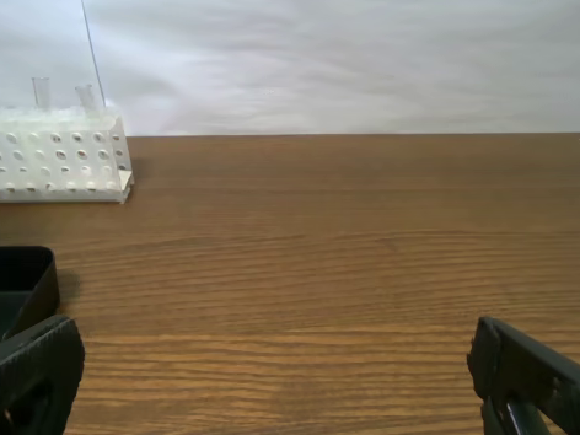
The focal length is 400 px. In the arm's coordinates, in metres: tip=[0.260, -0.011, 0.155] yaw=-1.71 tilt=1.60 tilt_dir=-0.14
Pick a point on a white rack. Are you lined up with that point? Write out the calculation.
White rack: at (38, 152)
Spot straight below the gripper: below the picture
Offset right in the picture ~ -0.268 m
Offset up in the picture ~ 0.306 m
Picture right, in the arm's axes = (cos(yaw), sin(yaw)) = (cos(-1.71), sin(-1.71)) = (-0.139, -0.990)
Picture up, in the arm's axes = (-sin(yaw), cos(yaw)) = (0.990, -0.139)
Move = offset right * picture right + offset up * picture up = -0.268 * (-0.139, -0.990) + 0.306 * (0.990, -0.139) = (0.340, 0.223) m
Goal = tip + move = (0.260, -0.011) + (0.340, 0.223) = (0.600, 0.212) m
Distance to move = sqrt(0.340**2 + 0.223**2) = 0.407 m
Lined up (within 0.02 m)? 0.407 >= 0.02, so no
